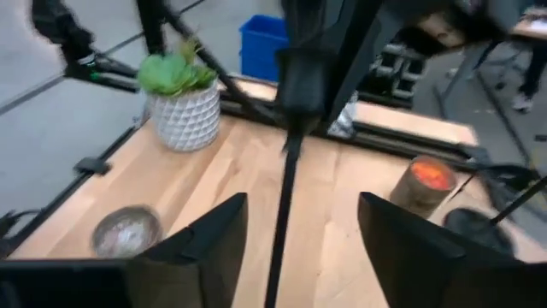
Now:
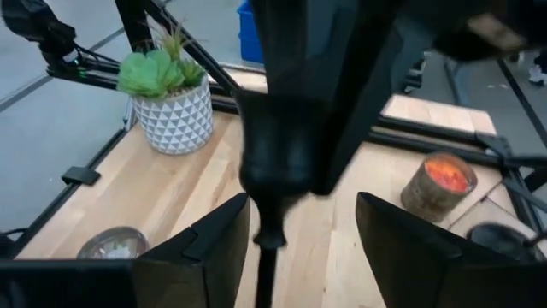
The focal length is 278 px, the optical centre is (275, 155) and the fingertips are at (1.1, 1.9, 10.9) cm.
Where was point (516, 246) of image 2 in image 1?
[485, 225]
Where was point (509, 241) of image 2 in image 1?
[479, 221]
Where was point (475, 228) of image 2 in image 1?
[451, 213]
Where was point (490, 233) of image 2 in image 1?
[464, 215]
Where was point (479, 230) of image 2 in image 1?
[455, 214]
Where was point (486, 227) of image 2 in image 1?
[460, 211]
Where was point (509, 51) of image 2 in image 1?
[453, 48]
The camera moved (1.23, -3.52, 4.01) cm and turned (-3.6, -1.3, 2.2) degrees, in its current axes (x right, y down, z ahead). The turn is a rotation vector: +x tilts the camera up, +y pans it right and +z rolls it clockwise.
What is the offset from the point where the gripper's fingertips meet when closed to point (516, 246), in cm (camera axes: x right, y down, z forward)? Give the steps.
Same point in image 1: (485, 225)
Lens distortion: small
With the camera's turn undone = (485, 225) rotated by (3.6, 1.3, -2.2) degrees = (494, 200)
Parallax in y = 200 - 246 = -46 px
Pixels from centre = 200 - 155 = 45 px
Depth = (focal length · move down - pixels from centre · move ahead) / parallax = (278 · (-3.52) - 45 · 4.01) / (-46) = (-978.56 - 180.45) / (-46) = -1159.01 / (-46) = 25.2 cm
Right of the camera ≈ 22.1 cm
Down from the camera ≈ 8.4 cm
From the fingertips = (right, down, depth) - fingertips = (22.1, 8.4, 25.2) - (1.1, 1.9, 10.9) = (21.0, 6.5, 14.3) cm
Between the fingers? no
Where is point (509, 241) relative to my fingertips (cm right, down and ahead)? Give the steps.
Same point in image 1: (479, 221)
Lens distortion: small
With the camera's turn undone = (479, 221) rotated by (3.6, 1.3, -2.2) degrees = (488, 196)
Parallax in y = 196 - 241 = -45 px
Pixels from centre = 196 - 155 = 41 px
Depth = (focal length · move down - pixels from centre · move ahead) / parallax = (278 · (-3.52) - 41 · 4.01) / (-45) = (-978.56 - 164.41) / (-45) = -1142.97 / (-45) = 25.4 cm
Right of the camera ≈ 21.7 cm
Down from the camera ≈ 7.9 cm
From the fingertips = (right, down, depth) - fingertips = (21.7, 7.9, 25.4) - (1.1, 1.9, 10.9) = (20.6, 6.0, 14.5) cm
Between the fingers? no
